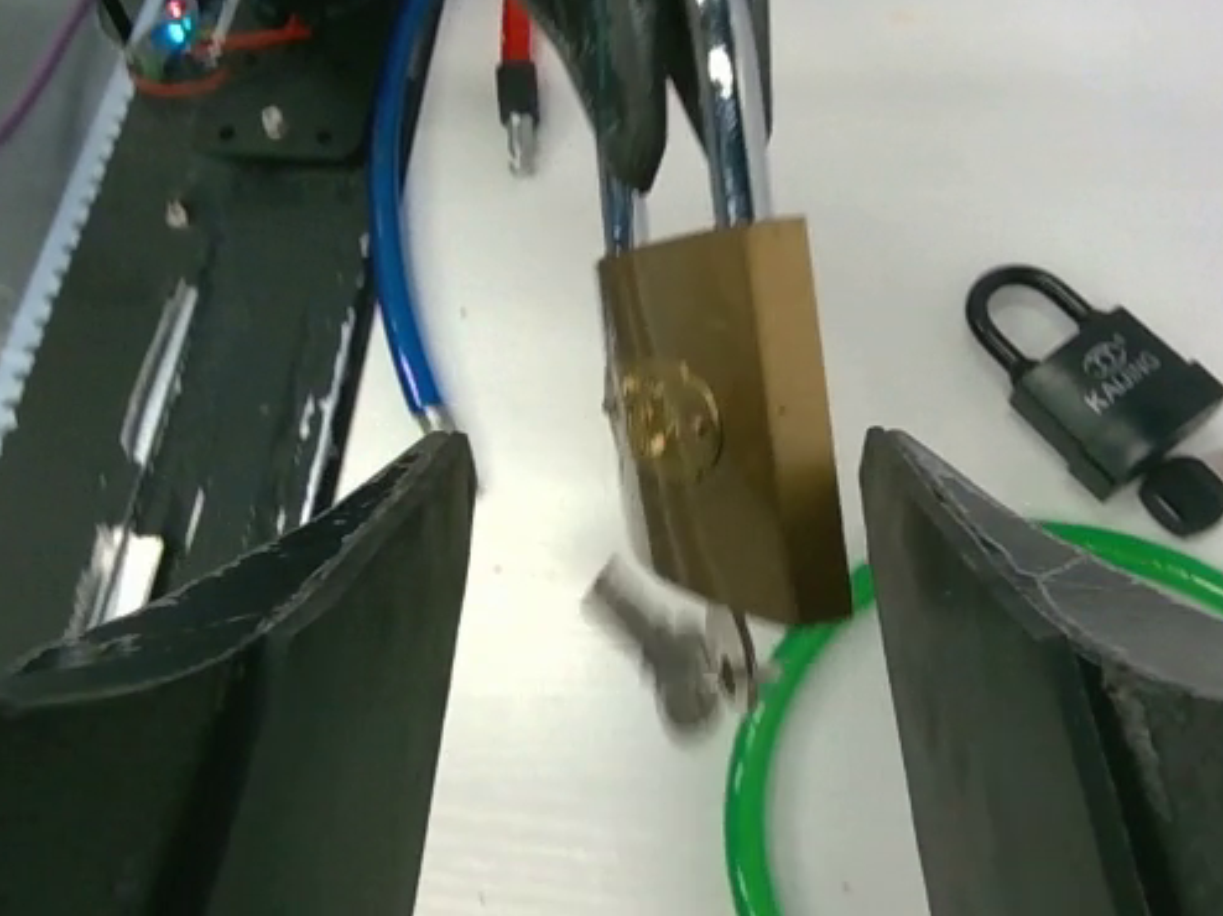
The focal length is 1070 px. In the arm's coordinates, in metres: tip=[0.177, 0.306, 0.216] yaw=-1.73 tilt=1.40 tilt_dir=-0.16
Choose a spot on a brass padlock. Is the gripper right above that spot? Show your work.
Brass padlock: at (719, 399)
Where the gripper would land: (668, 450)
Offset right in the picture ≈ 0.007 m
Offset up in the picture ≈ 0.001 m
Picture right, in the arm's axes = (cos(yaw), sin(yaw)) = (cos(-1.73), sin(-1.73)) = (-0.159, -0.987)
Picture up, in the arm's axes = (-sin(yaw), cos(yaw)) = (0.987, -0.159)
Move = offset right × picture right + offset up × picture up = 0.007 × (-0.159, -0.987) + 0.001 × (0.987, -0.159) = (0.000, -0.007) m
Goal = tip + move = (0.177, 0.306) + (0.000, -0.007) = (0.177, 0.299) m
Length of the move = √(0.000² + (-0.007)²) = 0.007 m
Lined up (within 0.02 m)? 0.007 < 0.02, so yes
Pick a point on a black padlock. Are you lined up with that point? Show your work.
Black padlock: at (1112, 394)
Where the gripper would land: (668, 450)
Offset right in the picture ≈ 0.150 m
Offset up in the picture ≈ 0.096 m
Picture right, in the arm's axes = (cos(yaw), sin(yaw)) = (cos(-1.73), sin(-1.73)) = (-0.159, -0.987)
Picture up, in the arm's axes = (-sin(yaw), cos(yaw)) = (0.987, -0.159)
Move = offset right × picture right + offset up × picture up = 0.150 × (-0.159, -0.987) + 0.096 × (0.987, -0.159) = (0.071, -0.163) m
Goal = tip + move = (0.177, 0.306) + (0.071, -0.163) = (0.248, 0.143) m
Length of the move = √(0.071² + (-0.163)²) = 0.178 m
Lined up (within 0.02 m)? 0.178 ≥ 0.02, so no
